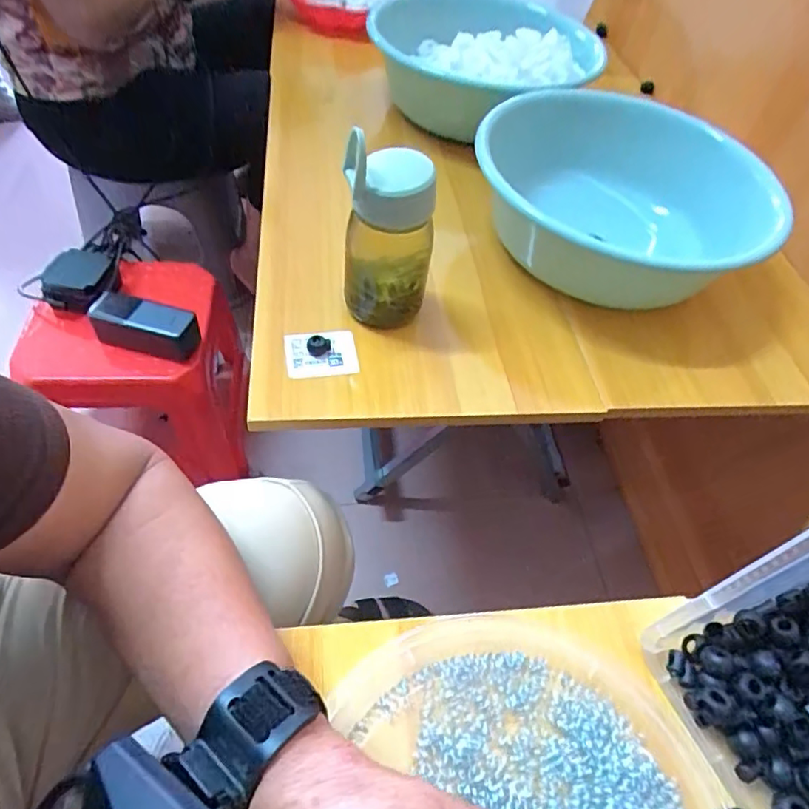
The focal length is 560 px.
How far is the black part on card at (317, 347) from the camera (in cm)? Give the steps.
Edge pixels: (306, 346), (331, 346)
Physical size across the line of sight: about 2.1 cm
Size in the image = 331 - 306 = 25 px
Depth = focal length * physical size / size in the image = 560 * 2.1 / 25 = 47.0 cm
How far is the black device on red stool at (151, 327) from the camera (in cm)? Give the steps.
Edge pixels: (88, 310), (201, 341)
Physical size across the line of sight: about 15.1 cm
Size in the image = sqrt((201 - 88)^2 + (341 - 310)^2) = 117 px
Depth = focal length * physical size / size in the image = 560 * 15.1 / 117 = 72.3 cm
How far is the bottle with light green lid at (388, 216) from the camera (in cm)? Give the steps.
Edge pixels: (390, 146), (388, 329)
Physical size across the line of sight: about 15.1 cm
Size in the image = sqrt((390 - 388)^2 + (329 - 146)^2) = 183 px
Depth = focal length * physical size / size in the image = 560 * 15.1 / 183 = 46.2 cm
